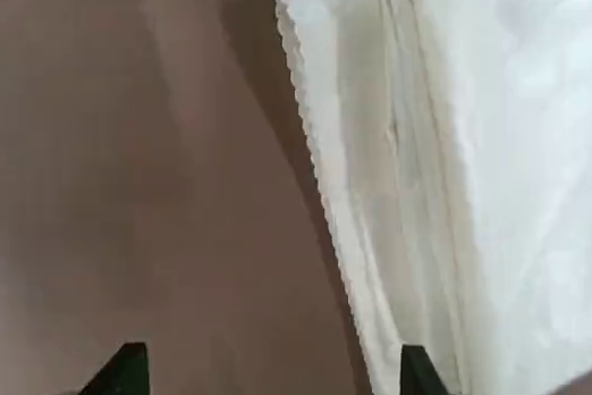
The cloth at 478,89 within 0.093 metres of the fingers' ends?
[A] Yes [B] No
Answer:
B
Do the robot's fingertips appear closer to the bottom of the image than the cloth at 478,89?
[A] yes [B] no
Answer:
A
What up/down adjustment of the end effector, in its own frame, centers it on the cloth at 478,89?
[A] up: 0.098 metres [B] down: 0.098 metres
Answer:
A
